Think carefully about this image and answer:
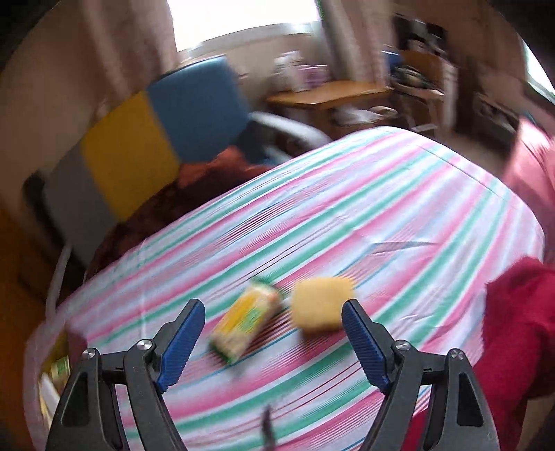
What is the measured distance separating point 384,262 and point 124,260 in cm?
51.0

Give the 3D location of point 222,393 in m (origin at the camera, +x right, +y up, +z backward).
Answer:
(-0.056, -0.170, -0.191)

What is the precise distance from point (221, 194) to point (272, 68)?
105.8cm

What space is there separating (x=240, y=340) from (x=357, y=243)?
198 mm

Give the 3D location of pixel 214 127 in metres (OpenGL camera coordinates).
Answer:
(-0.247, 0.489, -0.796)

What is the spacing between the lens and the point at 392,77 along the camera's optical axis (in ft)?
3.33

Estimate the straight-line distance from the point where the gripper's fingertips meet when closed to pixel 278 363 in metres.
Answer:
0.12

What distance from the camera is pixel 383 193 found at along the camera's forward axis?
329 millimetres

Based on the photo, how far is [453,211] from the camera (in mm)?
258

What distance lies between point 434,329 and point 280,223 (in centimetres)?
27.2

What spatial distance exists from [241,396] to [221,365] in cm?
4.6

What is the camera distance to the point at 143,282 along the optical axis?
341 mm

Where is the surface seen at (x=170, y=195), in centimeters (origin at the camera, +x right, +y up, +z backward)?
(-36.1, 16.6, -68.7)

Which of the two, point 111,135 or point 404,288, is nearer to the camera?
point 404,288

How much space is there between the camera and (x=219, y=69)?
2.263 ft

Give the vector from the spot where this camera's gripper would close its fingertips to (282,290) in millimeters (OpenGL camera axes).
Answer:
(11, -25, -136)

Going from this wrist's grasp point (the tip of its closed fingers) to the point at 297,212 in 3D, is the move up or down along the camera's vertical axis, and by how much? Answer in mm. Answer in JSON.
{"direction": "up", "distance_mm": 85}

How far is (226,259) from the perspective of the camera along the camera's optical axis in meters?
0.33

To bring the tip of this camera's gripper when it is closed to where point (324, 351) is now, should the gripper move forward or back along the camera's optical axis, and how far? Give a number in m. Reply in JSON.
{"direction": "forward", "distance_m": 0.071}

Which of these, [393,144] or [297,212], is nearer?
[297,212]

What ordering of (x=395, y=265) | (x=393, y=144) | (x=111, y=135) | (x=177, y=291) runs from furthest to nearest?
(x=111, y=135) > (x=393, y=144) > (x=177, y=291) > (x=395, y=265)

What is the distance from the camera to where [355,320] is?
94mm

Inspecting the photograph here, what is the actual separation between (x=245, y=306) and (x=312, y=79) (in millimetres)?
1230

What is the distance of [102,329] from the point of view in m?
0.29

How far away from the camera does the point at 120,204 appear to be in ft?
2.55

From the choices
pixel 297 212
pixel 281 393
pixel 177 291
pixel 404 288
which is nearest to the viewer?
pixel 281 393

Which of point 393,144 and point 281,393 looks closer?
point 281,393
